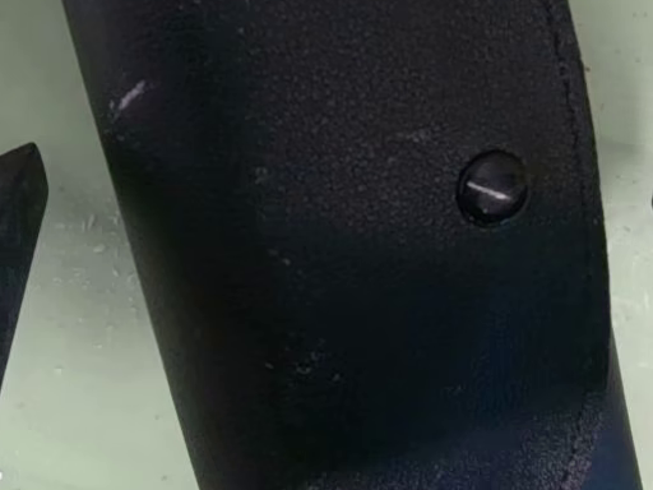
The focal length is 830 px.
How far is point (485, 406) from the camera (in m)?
0.115
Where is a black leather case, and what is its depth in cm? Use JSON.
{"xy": [337, 157], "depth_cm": 10.3}
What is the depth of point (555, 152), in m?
0.109
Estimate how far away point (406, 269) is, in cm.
10.8
